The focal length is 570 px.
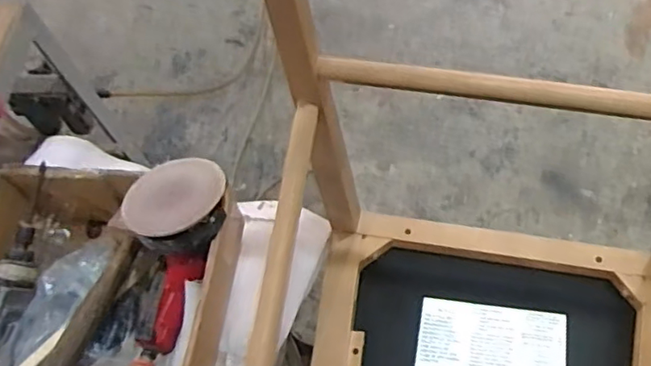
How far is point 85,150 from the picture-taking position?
1.024m

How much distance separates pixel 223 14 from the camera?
1980 mm

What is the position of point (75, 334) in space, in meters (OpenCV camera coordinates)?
(-0.273, 0.171, 0.677)

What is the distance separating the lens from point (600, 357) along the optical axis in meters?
0.769

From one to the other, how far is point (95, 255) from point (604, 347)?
705 mm

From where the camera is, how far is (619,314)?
79.0 cm

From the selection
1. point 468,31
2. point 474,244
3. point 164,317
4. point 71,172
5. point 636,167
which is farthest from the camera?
point 468,31

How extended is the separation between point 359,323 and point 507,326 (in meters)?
0.222

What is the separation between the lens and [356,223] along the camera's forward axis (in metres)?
0.887

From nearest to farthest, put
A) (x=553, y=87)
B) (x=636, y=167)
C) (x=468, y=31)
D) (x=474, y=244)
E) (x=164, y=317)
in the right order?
(x=553, y=87), (x=164, y=317), (x=474, y=244), (x=636, y=167), (x=468, y=31)

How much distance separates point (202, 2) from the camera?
207.2 centimetres

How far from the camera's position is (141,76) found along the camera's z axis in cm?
193.4

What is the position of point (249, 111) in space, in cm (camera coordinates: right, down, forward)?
(-22.0, -21.6, 180.0)

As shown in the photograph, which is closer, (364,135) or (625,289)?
(625,289)

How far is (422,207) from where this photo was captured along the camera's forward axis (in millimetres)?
1585

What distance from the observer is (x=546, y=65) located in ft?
5.800

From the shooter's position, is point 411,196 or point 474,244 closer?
point 474,244

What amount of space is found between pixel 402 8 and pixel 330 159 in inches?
56.86

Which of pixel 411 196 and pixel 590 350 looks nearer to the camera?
pixel 590 350

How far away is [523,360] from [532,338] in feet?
0.115

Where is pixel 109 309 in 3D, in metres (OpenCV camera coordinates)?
(-0.259, 0.157, 0.737)

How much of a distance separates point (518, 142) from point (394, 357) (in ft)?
3.373

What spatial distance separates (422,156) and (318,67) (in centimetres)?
114.9
